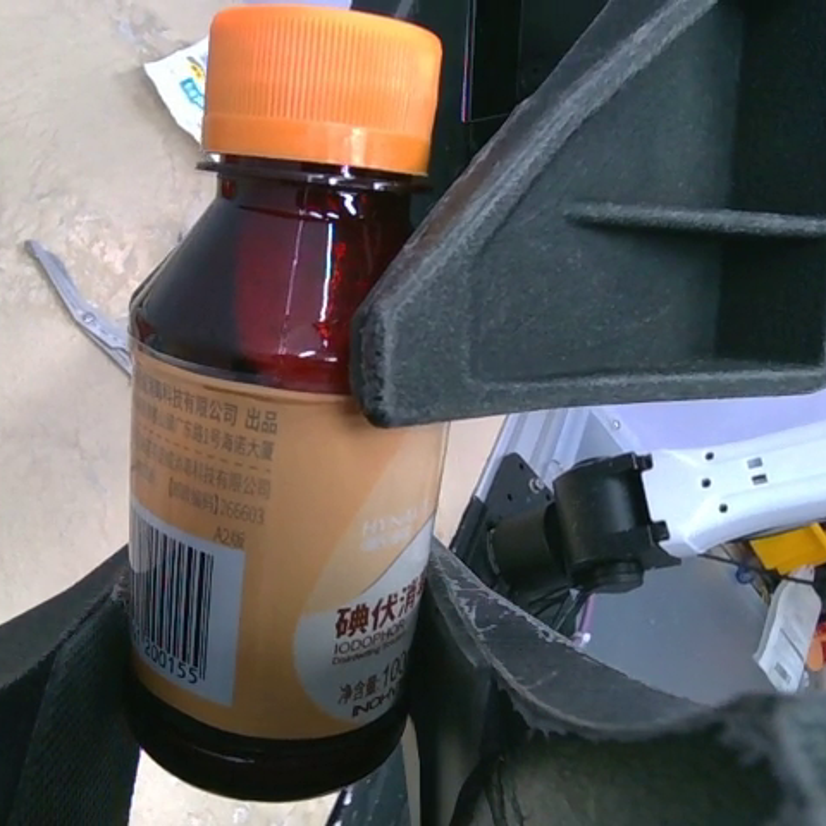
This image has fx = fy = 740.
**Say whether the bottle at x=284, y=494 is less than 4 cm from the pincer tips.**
No

